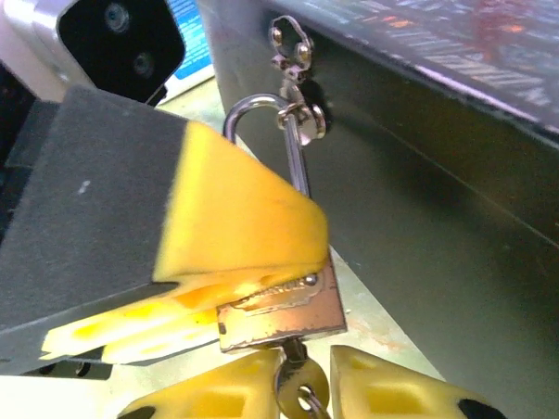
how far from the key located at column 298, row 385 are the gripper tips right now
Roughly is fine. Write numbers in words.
One centimetre.
